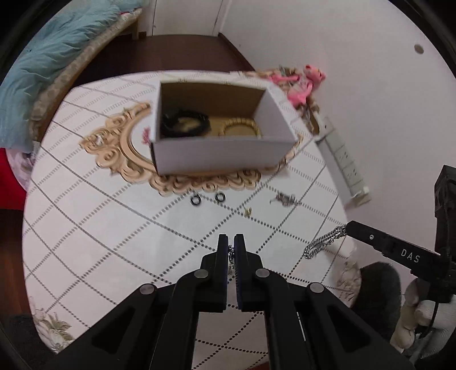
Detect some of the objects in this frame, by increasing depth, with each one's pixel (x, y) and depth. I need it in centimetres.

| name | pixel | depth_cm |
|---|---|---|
| black bracelet | [168, 129] | 22.2 |
| silver chain | [286, 200] | 25.5 |
| white cardboard box | [261, 101] | 27.1 |
| gold bracelet | [250, 123] | 29.2 |
| white power strip | [359, 191] | 54.9 |
| pink plush toy | [297, 95] | 64.6 |

